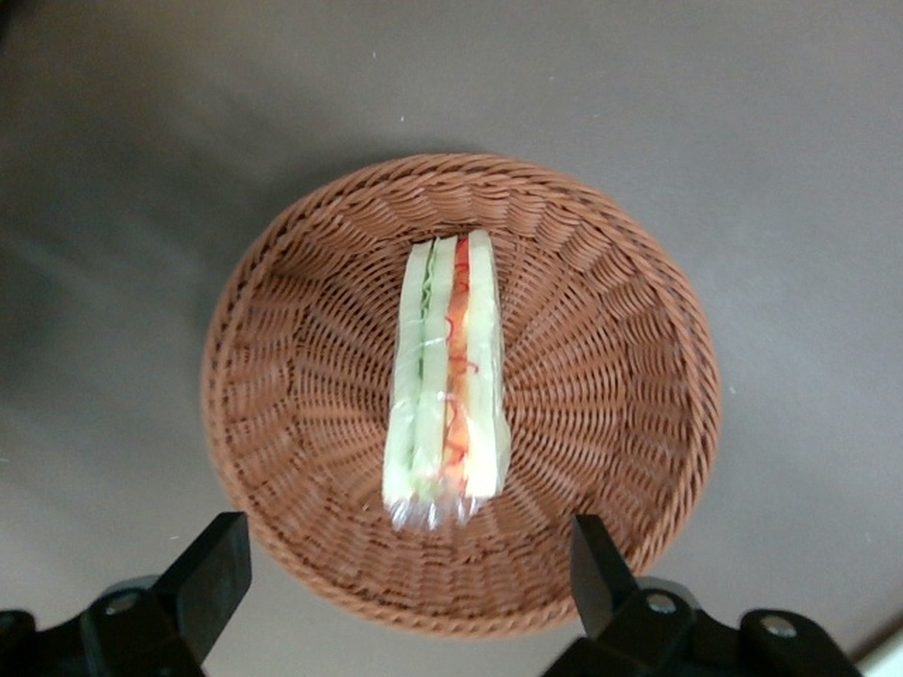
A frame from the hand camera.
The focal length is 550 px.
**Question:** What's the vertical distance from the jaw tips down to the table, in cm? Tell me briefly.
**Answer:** I'd estimate 19.6 centimetres.

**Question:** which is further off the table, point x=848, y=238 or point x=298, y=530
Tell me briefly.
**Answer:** It's point x=298, y=530.

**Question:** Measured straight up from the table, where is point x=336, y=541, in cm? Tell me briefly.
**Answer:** It's 3.1 centimetres up.

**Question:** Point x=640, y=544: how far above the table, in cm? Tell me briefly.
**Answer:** Its height is 5.6 centimetres.

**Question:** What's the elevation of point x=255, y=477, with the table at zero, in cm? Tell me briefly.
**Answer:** It's 4.1 centimetres up.

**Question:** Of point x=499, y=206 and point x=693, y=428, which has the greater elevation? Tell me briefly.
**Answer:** It's point x=693, y=428.

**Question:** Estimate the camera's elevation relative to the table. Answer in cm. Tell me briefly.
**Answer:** It's 33.9 centimetres up.

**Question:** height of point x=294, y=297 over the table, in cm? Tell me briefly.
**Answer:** Its height is 2.1 centimetres.

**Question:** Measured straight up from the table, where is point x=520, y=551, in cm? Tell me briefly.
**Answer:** It's 2.1 centimetres up.

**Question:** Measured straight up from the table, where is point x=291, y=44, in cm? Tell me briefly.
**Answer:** It's 0.0 centimetres up.

